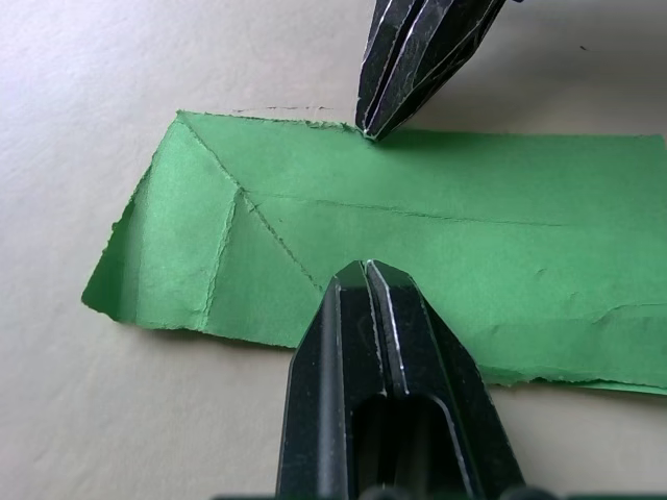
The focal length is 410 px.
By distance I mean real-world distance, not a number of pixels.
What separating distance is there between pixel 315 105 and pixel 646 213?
10.4 cm

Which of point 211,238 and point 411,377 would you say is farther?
point 211,238

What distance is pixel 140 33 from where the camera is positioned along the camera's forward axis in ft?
0.528

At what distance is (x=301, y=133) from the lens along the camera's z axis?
0.128 m

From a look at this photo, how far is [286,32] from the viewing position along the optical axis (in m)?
0.157

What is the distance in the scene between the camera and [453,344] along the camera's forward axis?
0.068 m

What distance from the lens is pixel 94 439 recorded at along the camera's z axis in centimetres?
8.8

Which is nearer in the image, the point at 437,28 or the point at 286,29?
the point at 437,28

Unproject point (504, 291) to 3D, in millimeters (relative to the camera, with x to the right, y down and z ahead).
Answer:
(41, 10, 98)

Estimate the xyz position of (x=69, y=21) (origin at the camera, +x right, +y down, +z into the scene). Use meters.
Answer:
(-0.109, -0.094, 0.167)

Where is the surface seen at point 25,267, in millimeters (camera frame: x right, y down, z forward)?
(-84, 5, 110)

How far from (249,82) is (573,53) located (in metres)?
0.115

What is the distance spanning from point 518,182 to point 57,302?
0.130 metres

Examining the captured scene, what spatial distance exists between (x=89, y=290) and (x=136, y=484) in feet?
0.163

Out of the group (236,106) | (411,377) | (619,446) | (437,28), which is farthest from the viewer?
(236,106)

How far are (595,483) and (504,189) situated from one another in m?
0.074

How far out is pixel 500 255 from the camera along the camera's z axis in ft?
0.340

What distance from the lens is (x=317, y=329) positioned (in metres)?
0.070

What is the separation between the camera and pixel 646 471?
83 millimetres

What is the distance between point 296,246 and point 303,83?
0.068 m

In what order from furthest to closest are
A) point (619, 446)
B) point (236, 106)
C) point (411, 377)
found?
point (236, 106) > point (619, 446) > point (411, 377)

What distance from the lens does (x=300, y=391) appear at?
6.1 centimetres

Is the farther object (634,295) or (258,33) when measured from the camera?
(258,33)
